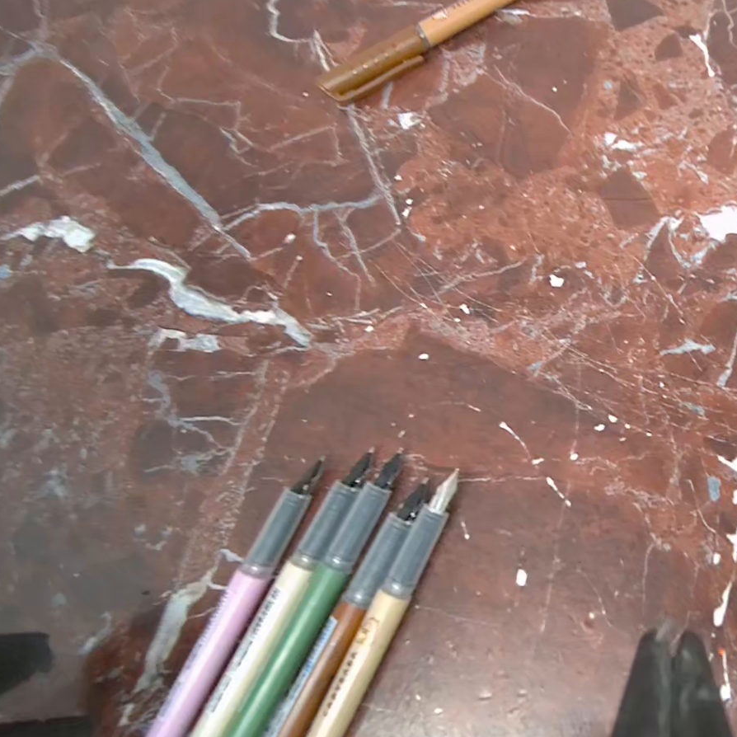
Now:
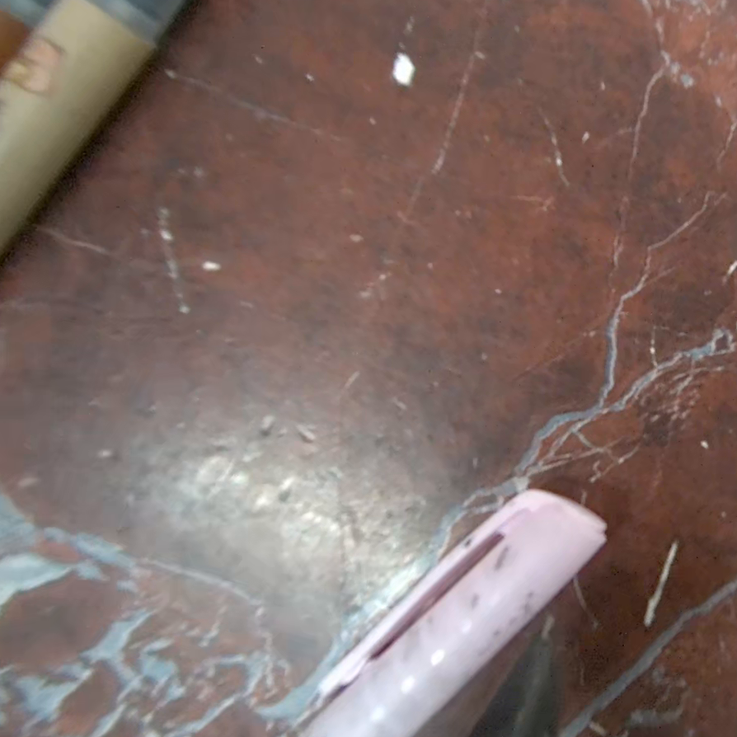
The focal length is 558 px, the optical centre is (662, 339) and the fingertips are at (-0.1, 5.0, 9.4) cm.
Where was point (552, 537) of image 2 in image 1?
out of view
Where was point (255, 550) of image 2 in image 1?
out of view
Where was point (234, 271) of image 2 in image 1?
[449, 711]
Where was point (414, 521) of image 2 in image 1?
out of view
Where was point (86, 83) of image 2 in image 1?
[385, 631]
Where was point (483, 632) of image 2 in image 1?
out of view
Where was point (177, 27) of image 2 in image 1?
[419, 583]
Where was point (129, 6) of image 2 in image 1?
[400, 587]
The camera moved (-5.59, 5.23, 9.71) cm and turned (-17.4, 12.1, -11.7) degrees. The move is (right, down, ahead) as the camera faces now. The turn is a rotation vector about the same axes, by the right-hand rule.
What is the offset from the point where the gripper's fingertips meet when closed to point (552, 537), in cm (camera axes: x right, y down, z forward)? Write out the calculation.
Same point in image 1: out of view, so can't triangulate
Estimated depth ≈ 9.8 cm
Right of the camera ≈ -1.9 cm
Down from the camera ≈ 3.2 cm
Offset = (right, down, depth) - fingertips = (-1.9, 3.2, 9.8) - (-0.1, 5.0, 9.4) = (-1.8, -1.8, 0.4) cm
Between the fingers? maybe
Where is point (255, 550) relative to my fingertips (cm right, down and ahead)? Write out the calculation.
Same point in image 1: out of view, so can't triangulate
Estimated depth ≈ 10.1 cm
Right of the camera ≈ -7.4 cm
Down from the camera ≈ 3.6 cm
Offset = (right, down, depth) - fingertips = (-7.4, 3.6, 10.1) - (-0.1, 5.0, 9.4) = (-7.3, -1.4, 0.7) cm
Between the fingers? no
